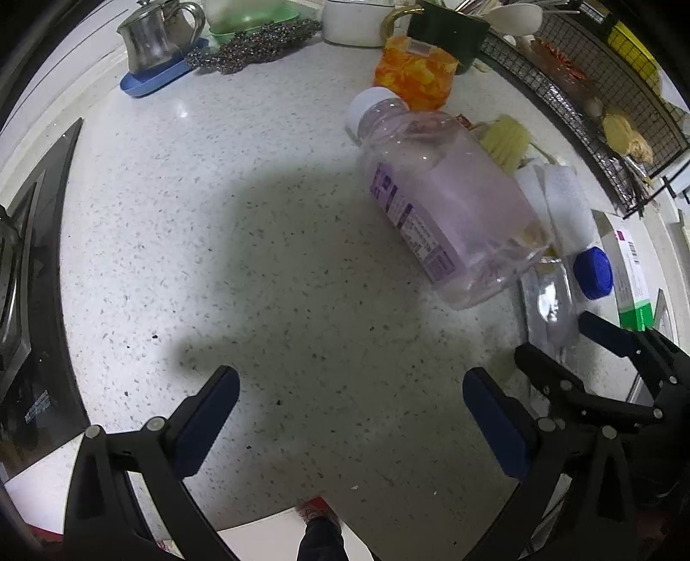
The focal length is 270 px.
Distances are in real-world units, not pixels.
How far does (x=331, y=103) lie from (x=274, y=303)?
15.2 cm

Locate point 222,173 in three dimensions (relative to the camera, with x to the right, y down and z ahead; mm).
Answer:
(-77, -72, 139)

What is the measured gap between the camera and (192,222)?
0.425 ft

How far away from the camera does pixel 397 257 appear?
0.444 ft

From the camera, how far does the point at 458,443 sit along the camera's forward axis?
11.4 centimetres

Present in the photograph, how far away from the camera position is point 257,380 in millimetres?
114

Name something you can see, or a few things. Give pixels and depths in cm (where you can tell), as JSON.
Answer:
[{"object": "clear bottle", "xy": [449, 212]}, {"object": "tabletop", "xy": [224, 242], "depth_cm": 12.9}]

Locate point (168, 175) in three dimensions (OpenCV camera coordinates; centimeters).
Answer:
(-12.1, -7.6, 13.6)

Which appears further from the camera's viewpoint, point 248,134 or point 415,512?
point 248,134

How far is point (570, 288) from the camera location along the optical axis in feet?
0.474

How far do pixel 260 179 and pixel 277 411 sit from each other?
126 millimetres

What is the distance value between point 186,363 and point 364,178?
141 mm

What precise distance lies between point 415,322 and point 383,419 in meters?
0.050

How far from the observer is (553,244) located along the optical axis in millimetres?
143

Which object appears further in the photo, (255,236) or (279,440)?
(255,236)

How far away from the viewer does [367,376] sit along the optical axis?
11.9 cm

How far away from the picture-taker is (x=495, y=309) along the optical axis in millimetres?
134
